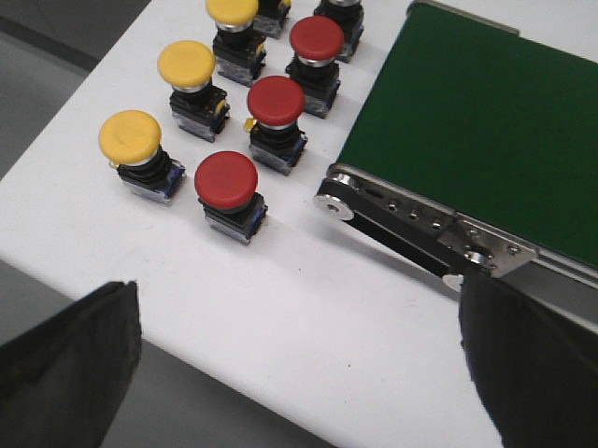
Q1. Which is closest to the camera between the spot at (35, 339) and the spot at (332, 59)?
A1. The spot at (35, 339)

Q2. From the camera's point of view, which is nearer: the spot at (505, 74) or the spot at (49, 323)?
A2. The spot at (49, 323)

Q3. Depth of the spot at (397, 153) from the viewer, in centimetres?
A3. Around 28.6 cm

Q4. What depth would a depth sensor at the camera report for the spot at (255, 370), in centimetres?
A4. Around 29.8 cm

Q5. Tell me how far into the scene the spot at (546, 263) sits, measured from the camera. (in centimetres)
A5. Around 27.5 cm

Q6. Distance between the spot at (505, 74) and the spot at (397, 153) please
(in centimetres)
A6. Around 10.0 cm

